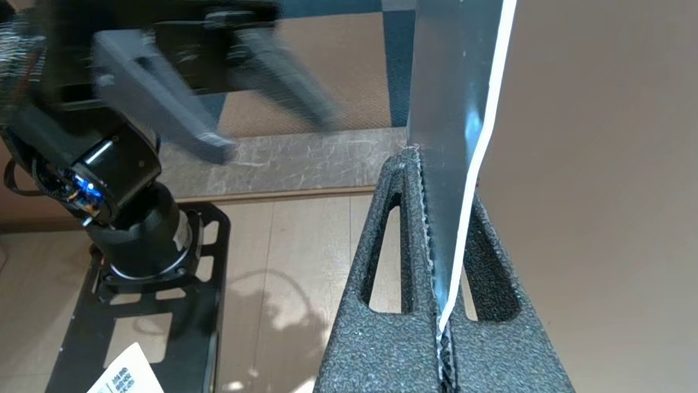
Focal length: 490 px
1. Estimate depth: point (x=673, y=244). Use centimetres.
Measured from the camera, point (x=673, y=244) is 41.0 cm away.
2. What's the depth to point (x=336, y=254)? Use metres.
The z-distance from the camera to point (x=336, y=254) is 1.183 m.
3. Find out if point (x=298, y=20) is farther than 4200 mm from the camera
no
